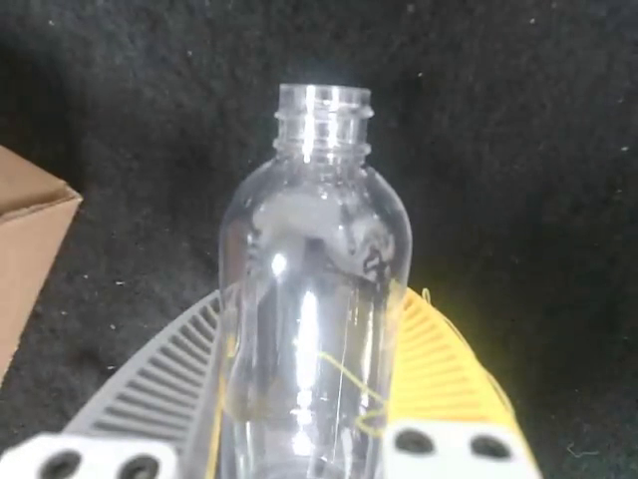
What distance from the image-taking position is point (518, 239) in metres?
0.12

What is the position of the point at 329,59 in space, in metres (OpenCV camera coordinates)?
(0.005, -0.043, 0.111)

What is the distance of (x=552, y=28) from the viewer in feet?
0.35

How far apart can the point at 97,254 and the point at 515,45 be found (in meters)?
0.12

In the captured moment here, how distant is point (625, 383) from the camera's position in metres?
0.13

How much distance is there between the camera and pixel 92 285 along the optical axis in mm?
133

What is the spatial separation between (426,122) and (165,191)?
7.1cm

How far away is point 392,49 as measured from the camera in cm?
10.9

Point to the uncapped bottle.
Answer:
(313,278)

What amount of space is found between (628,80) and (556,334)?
67 millimetres

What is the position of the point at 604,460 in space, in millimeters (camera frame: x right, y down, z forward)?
(88, 67, 133)

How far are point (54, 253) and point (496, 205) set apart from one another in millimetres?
122

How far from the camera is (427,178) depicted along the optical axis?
117 mm

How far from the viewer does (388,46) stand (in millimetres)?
109

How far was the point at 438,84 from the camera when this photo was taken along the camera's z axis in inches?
4.35
